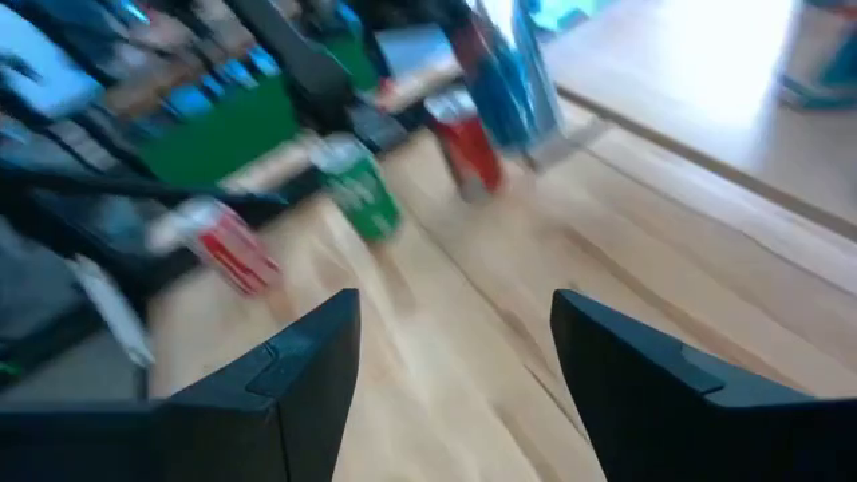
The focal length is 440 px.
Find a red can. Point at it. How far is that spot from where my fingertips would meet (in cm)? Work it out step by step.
Where the fingertips would meet: pixel (470, 313), depth ≈ 10.9 cm
Red can: pixel (221, 238), depth ≈ 48.4 cm
Forward = object depth - fingertip depth = 48.4 - 10.9 = 37.5 cm
Right of the fingertips ≈ -24.1 cm
Down from the fingertips ≈ -1.9 cm
Straight-line distance = √(forward² + right² + down²) = √(37.5² + (-24.1)² + (-1.9)²) = 44.6 cm
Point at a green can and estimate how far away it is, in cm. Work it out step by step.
Location: (343, 159)
Edges: (334, 199), (379, 175)
Span in the image = √((379 - 334)² + (199 - 175)²) = 51 px
True span ≈ 5.6 cm
Depth = focal length × true span / span in the image = 440 × 5.6 / 51 = 48.3 cm
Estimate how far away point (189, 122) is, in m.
1.452
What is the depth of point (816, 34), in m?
0.245
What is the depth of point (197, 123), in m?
1.462
